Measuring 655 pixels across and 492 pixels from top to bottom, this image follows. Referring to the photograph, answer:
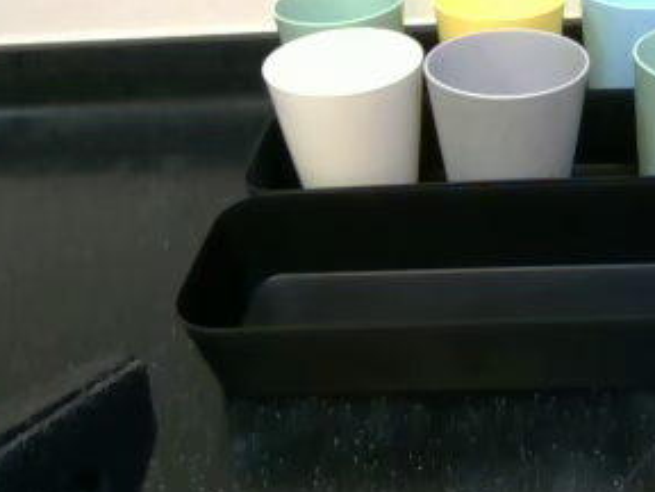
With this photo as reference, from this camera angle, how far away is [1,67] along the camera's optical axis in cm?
54.3

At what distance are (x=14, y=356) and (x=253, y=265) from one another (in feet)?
0.35

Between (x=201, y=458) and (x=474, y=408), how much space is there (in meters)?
0.10

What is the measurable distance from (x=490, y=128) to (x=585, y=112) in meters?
0.10

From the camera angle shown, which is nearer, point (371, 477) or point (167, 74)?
point (371, 477)

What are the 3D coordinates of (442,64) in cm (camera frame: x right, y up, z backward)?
(5.6, 8.7, -34.9)

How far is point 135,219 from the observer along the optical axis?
0.42 m

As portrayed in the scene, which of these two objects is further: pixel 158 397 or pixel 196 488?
pixel 158 397

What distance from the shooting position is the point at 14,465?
89 mm

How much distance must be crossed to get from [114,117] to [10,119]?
7.6 cm

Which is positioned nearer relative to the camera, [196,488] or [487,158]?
[196,488]

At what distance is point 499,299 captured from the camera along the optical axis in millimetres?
319

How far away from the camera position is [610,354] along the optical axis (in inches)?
10.14

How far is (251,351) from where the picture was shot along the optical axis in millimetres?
282

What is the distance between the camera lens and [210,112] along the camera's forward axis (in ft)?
1.69

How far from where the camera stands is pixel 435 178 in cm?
37.2

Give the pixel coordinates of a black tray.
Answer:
(526, 313)

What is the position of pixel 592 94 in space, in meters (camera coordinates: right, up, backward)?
(0.142, 0.081, -0.374)
